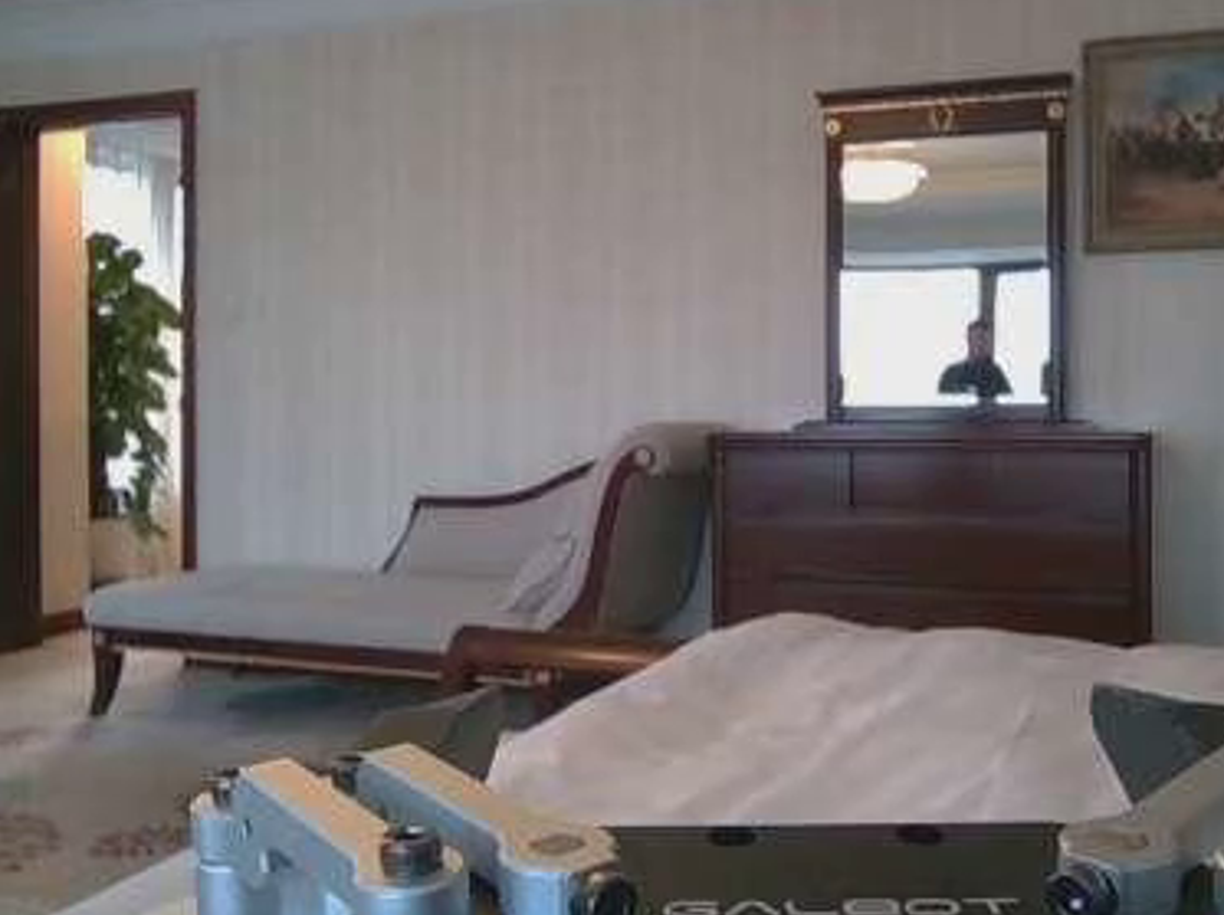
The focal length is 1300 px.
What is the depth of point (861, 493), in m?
3.373
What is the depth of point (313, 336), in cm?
436.4
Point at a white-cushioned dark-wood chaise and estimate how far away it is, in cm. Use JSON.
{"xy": [589, 549], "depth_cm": 331.9}
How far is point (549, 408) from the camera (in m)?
4.110
